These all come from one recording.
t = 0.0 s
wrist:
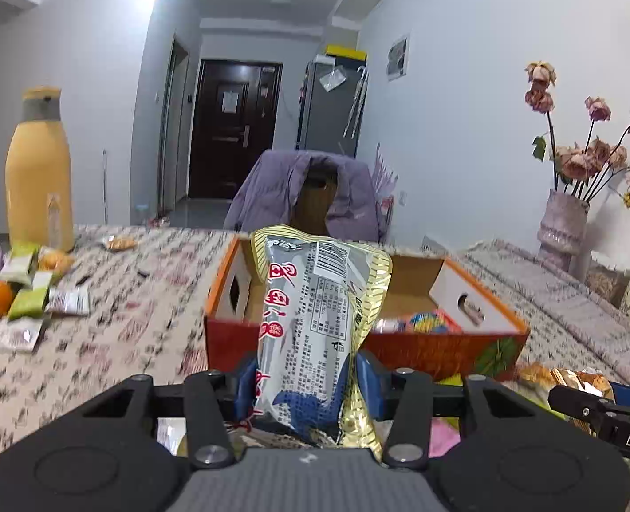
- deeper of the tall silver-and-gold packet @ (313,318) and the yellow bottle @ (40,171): yellow bottle
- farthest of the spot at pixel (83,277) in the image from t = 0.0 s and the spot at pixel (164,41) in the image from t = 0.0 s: spot at pixel (164,41) in the image from t = 0.0 s
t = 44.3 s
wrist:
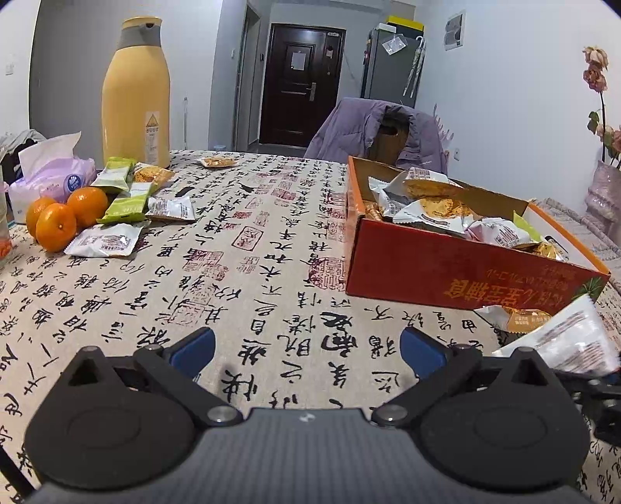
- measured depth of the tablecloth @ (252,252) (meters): 0.28
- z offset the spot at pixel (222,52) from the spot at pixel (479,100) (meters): 0.80
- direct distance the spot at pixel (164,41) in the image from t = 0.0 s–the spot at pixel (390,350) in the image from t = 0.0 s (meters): 3.41
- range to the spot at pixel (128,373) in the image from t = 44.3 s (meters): 0.08
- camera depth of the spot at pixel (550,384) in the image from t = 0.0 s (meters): 0.29
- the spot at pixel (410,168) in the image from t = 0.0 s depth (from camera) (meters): 1.92
